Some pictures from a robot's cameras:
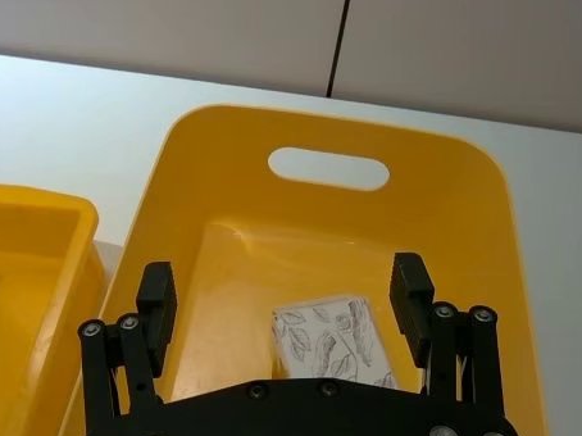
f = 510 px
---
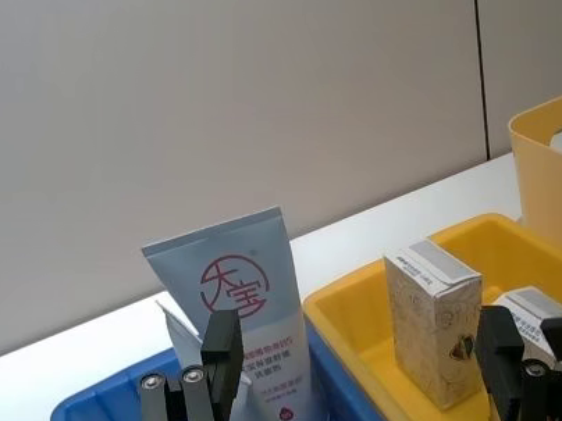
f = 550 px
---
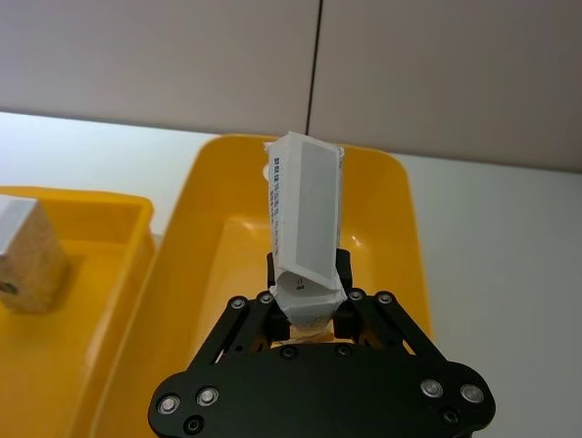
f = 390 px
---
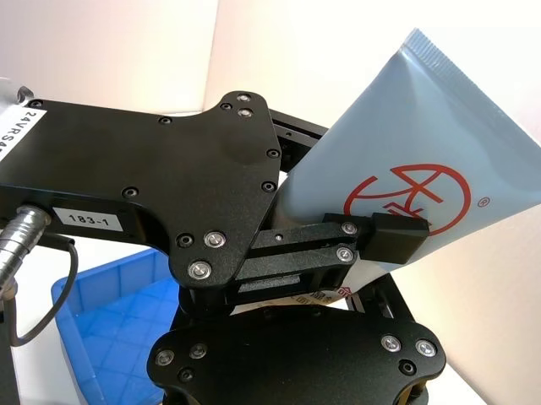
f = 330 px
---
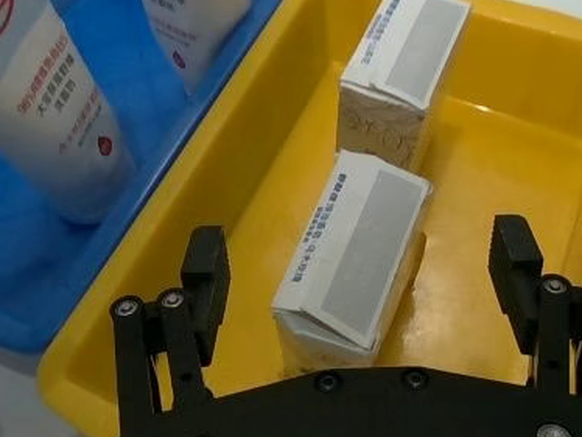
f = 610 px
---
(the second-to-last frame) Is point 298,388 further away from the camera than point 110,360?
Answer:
no
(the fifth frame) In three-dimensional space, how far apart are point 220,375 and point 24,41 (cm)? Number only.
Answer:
16.3
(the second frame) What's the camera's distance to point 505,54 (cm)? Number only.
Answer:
60.9
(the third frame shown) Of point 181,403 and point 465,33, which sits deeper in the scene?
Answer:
point 465,33
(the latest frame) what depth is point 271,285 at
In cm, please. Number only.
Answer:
30.1
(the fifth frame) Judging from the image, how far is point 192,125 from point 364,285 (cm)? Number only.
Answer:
12.4
